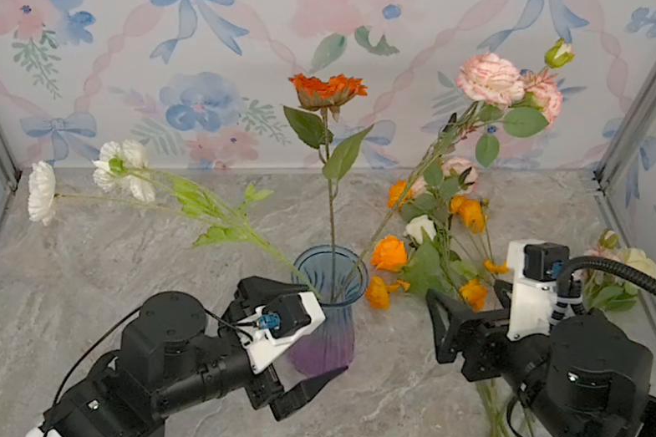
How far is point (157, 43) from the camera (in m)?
1.049
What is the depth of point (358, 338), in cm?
100.2
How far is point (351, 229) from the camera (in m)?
1.147
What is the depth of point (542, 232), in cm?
114.4
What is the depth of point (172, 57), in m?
1.075
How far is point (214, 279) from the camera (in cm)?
107.8
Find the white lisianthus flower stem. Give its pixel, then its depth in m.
(125, 178), 0.703 m
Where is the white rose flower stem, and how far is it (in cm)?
(414, 226), 110.6 cm
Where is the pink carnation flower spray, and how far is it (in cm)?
(495, 93), 70.3 cm
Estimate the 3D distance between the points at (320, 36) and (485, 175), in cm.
46.1
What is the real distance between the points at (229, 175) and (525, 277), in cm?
75.6
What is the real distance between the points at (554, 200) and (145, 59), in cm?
80.6
